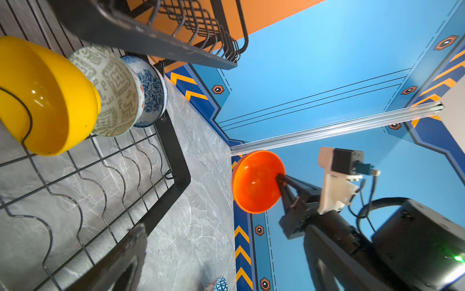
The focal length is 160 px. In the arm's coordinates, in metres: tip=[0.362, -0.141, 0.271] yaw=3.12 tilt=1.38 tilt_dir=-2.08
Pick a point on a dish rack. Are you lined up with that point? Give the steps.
Dish rack: pixel (84, 202)
Spot straight below the gripper: (3, 248)
Offset right in the picture ≈ 0.057 m
Offset up in the picture ≈ 0.058 m
Picture right, in the arm's axes = (cos(yaw), sin(yaw)) = (cos(3.12), sin(3.12)) = (-1.000, 0.022)
Picture up, in the arm's axes = (-sin(yaw), cos(yaw)) = (-0.022, -1.000)
Move = offset right × picture right + offset up × picture up = 0.057 × (-1.000, 0.022) + 0.058 × (-0.022, -1.000) = (-0.058, -0.057) m
Goal = tip + move = (0.362, -0.141) + (-0.058, -0.057) = (0.304, -0.198) m
Distance to move = √((-0.058)² + (-0.057)²) = 0.081 m
Lined up (within 0.02 m)? 0.081 ≥ 0.02, so no
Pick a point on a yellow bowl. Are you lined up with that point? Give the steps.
Yellow bowl: pixel (60, 98)
Spot straight below the gripper: (3, 248)
Offset right in the picture ≈ -0.056 m, after correcting for the viewing angle (in raw pixels, the point is right of the landing spot)
Offset up in the picture ≈ 0.111 m
Picture right, in the arm's axes = (cos(yaw), sin(yaw)) = (cos(3.12), sin(3.12)) = (-1.000, 0.022)
Picture up, in the arm's axes = (-sin(yaw), cos(yaw)) = (-0.022, -1.000)
Move = offset right × picture right + offset up × picture up = -0.056 × (-1.000, 0.022) + 0.111 × (-0.022, -1.000) = (0.054, -0.112) m
Goal = tip + move = (0.362, -0.141) + (0.054, -0.112) = (0.416, -0.253) m
Distance to move = √(0.054² + (-0.112)²) = 0.124 m
Lined up (within 0.02 m)? 0.124 ≥ 0.02, so no
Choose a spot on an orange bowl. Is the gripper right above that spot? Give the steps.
Orange bowl: pixel (255, 190)
Spot straight below the gripper: (3, 248)
Offset right in the picture ≈ 0.225 m
Offset up in the picture ≈ 0.095 m
Picture right, in the arm's axes = (cos(yaw), sin(yaw)) = (cos(3.12), sin(3.12)) = (-1.000, 0.022)
Picture up, in the arm's axes = (-sin(yaw), cos(yaw)) = (-0.022, -1.000)
Move = offset right × picture right + offset up × picture up = 0.225 × (-1.000, 0.022) + 0.095 × (-0.022, -1.000) = (-0.227, -0.090) m
Goal = tip + move = (0.362, -0.141) + (-0.227, -0.090) = (0.135, -0.231) m
Distance to move = √((-0.227)² + (-0.090)²) = 0.244 m
Lined up (within 0.02 m)? 0.244 ≥ 0.02, so no
